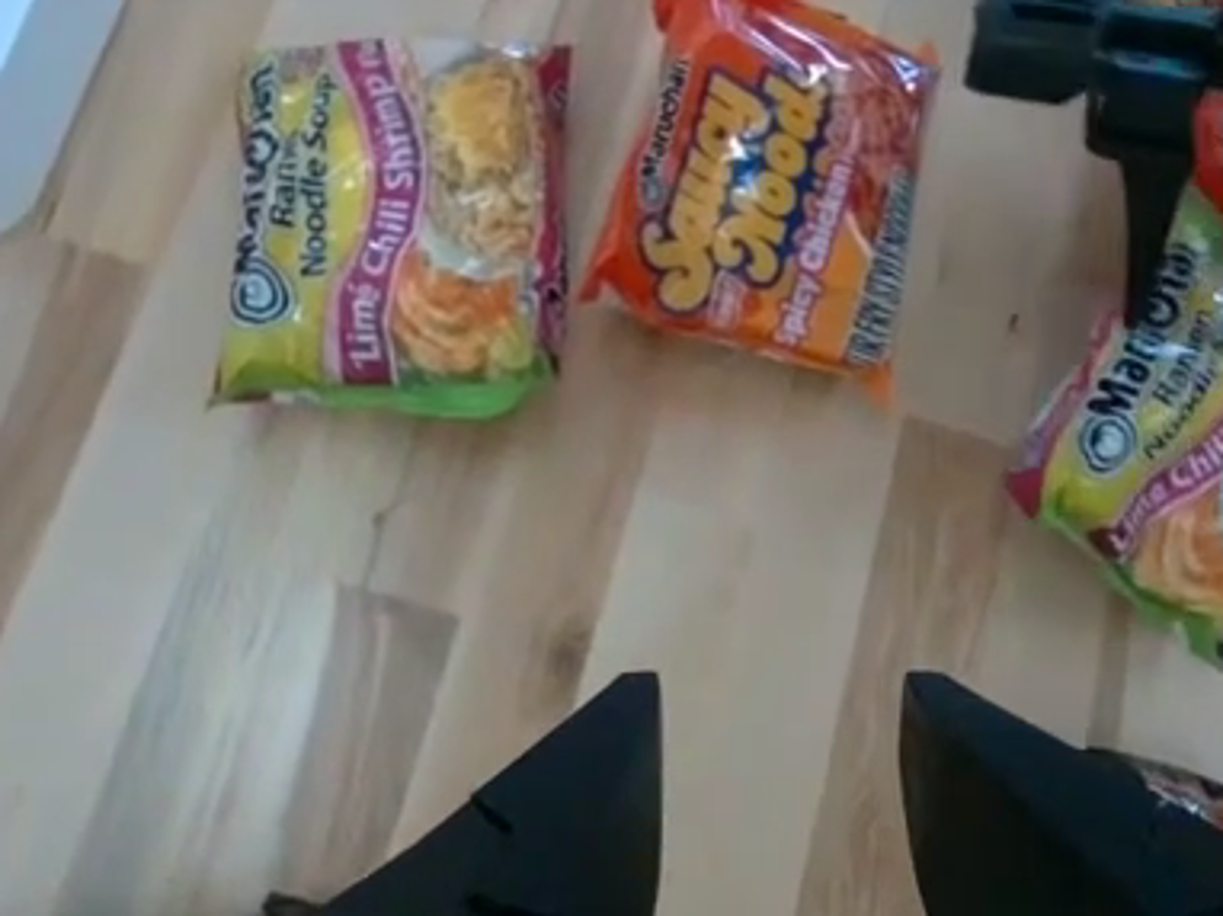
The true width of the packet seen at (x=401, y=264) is 0.10m.
